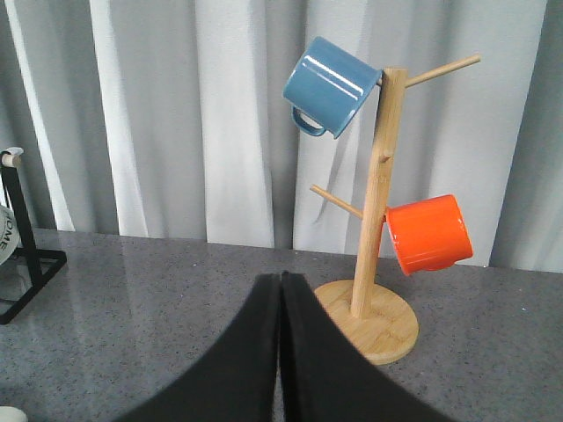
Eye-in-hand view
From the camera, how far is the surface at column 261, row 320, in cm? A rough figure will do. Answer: 9 cm
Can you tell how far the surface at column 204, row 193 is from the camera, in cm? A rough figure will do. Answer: 65 cm
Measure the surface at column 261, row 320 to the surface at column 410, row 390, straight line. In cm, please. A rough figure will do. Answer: 39 cm
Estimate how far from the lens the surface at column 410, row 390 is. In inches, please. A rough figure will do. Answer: 17 in
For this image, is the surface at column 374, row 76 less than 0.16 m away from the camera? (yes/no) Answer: No
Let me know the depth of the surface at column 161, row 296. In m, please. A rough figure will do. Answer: 0.54 m
